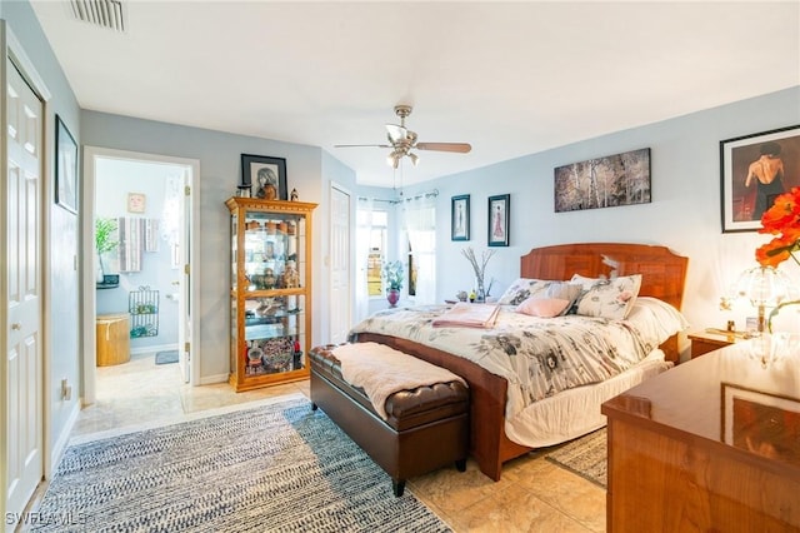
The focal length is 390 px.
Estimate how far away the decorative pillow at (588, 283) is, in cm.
372.1
